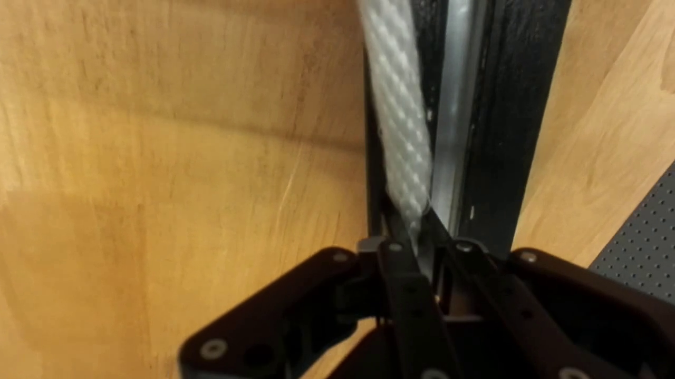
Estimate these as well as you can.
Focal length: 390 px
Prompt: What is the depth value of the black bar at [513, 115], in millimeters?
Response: Measured from the camera, the black bar at [513, 115] is 147 millimeters away.

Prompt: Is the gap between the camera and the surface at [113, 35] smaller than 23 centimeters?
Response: Yep

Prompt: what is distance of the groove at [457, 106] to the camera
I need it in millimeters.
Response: The estimated depth of the groove at [457, 106] from the camera is 147 millimeters.

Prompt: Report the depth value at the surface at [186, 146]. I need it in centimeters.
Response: From the viewpoint of this photo, the surface at [186, 146] is 21.2 centimeters away.

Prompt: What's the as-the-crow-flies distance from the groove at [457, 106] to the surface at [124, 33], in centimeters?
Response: The vector from the groove at [457, 106] to the surface at [124, 33] has a length of 15.3 centimeters.

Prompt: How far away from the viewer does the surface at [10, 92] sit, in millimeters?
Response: From the lens, the surface at [10, 92] is about 192 millimeters away.

